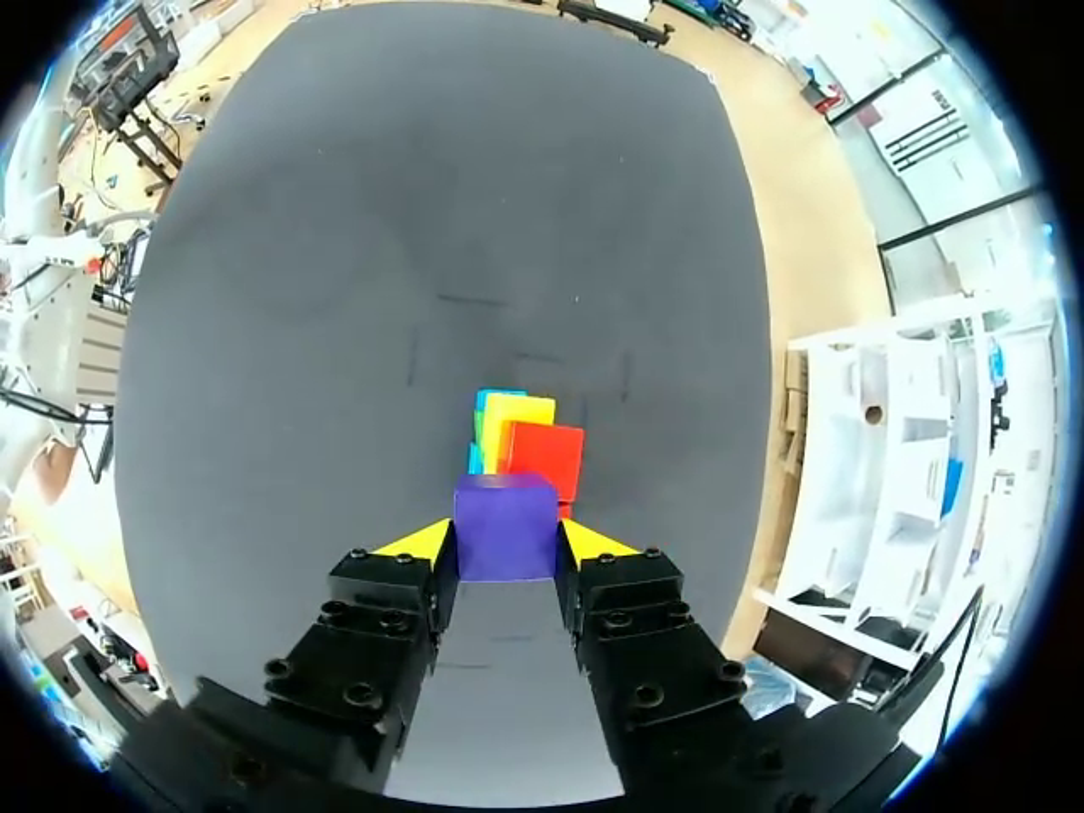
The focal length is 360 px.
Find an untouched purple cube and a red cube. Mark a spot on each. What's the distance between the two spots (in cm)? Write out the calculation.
Untouched purple cube: pixel (505, 512), depth ≈ 10.8 cm
Red cube: pixel (532, 447), depth ≈ 13.9 cm
Offset across the image ≈ 1.9 cm
Depth offset = 13.9 - 10.8 = 3.1 cm
Total distance = √(offset across the image² + depth offset²) = √(1.9² + 3.1²) = 3.6 cm
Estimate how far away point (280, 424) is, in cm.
22.4
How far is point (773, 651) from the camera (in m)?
1.04
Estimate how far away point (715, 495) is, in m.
0.29
